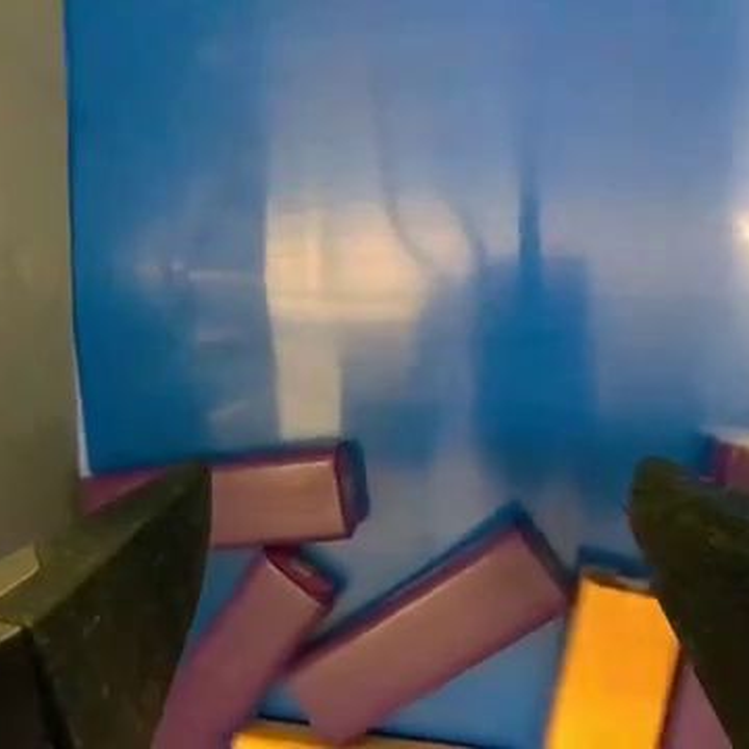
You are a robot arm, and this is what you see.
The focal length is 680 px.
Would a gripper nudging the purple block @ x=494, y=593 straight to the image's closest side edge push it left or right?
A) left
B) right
B

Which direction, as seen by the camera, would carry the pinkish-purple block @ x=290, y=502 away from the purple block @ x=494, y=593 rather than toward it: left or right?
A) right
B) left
B

